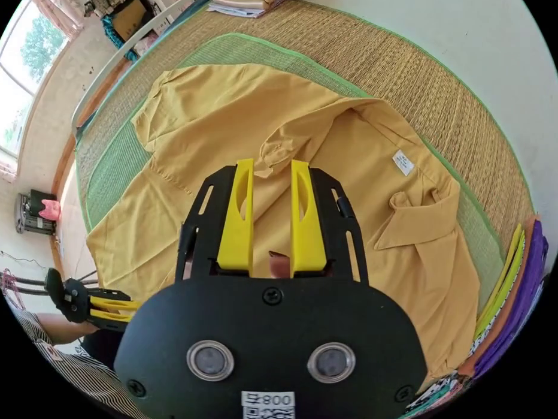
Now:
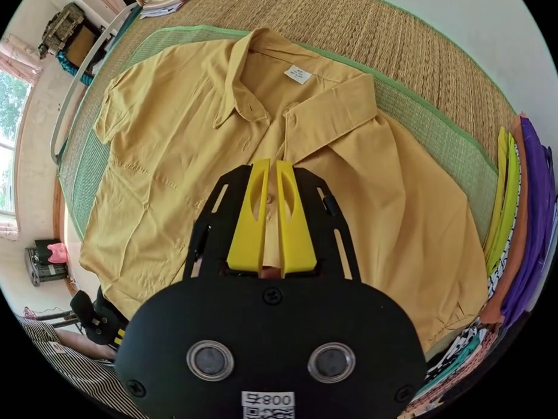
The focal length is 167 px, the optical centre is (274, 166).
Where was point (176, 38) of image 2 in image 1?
[261, 55]
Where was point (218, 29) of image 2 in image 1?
[318, 66]
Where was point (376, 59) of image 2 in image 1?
[458, 158]
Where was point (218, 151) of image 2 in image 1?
hidden
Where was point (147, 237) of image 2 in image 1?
hidden
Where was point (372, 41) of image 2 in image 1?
[457, 136]
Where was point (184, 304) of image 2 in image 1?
on the gripper
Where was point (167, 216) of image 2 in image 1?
hidden
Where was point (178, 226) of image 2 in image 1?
hidden
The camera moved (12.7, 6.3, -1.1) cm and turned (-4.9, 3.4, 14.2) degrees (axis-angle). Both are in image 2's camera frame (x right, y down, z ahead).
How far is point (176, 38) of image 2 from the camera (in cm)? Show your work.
Match in image 1: (261, 55)
Lens distortion: too large to triangulate
Depth ~ 28.3 cm
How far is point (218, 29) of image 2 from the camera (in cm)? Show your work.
Match in image 1: (318, 66)
Lens distortion: too large to triangulate
Depth ~ 25.8 cm
